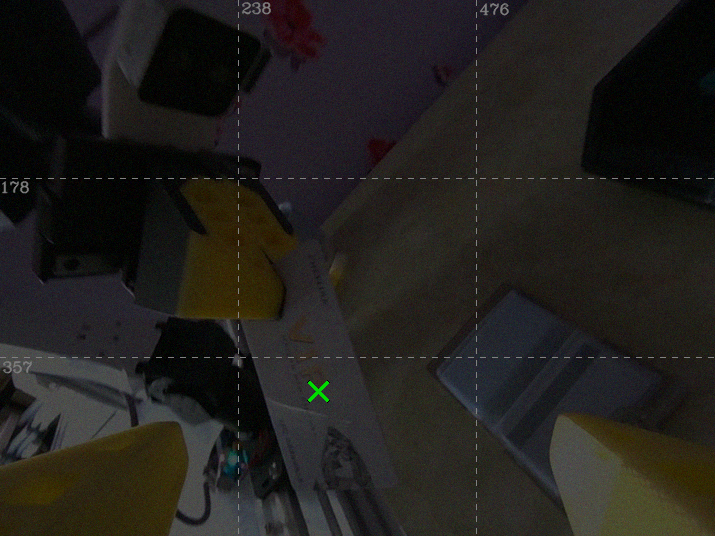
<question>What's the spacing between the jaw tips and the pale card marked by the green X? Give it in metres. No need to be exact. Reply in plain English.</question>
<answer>The pale card marked by the green X is located 0.06m from the end effector's fingertips.</answer>
